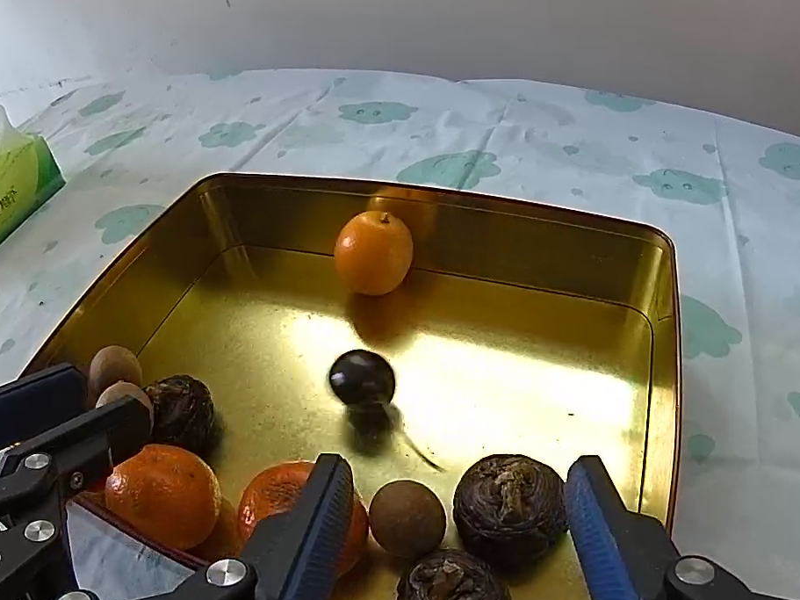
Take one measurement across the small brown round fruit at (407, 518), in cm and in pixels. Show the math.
True size: about 2.4 cm
Edges: (372, 535), (441, 502)
Apparent size = sqrt((441 - 372)^2 + (535 - 502)^2) = 76 px
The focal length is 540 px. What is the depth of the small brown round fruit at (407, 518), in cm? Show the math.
Distance from the camera = focal length * true size / apparent size = 540 * 2.4 / 76 = 17.1 cm
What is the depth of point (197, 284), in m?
0.271
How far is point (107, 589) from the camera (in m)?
0.156
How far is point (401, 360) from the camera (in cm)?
23.3
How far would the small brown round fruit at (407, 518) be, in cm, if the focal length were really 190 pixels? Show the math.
Distance from the camera = focal length * true size / apparent size = 190 * 2.4 / 76 = 6.0 cm
